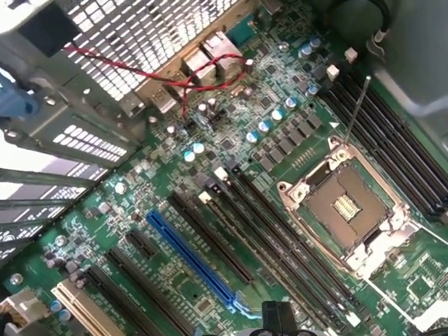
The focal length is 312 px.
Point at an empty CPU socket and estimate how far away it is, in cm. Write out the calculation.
Location: (346, 207)
Edges: (311, 169), (381, 247)
Apparent size = sqrt((381 - 311)^2 + (247 - 169)^2) = 105 px
Real size: about 8.4 cm
Distance from the camera = focal length * real size / apparent size = 312 * 8.4 / 105 = 25.0 cm
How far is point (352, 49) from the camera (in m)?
0.234
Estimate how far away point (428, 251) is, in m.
0.256
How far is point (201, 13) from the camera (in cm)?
18.9
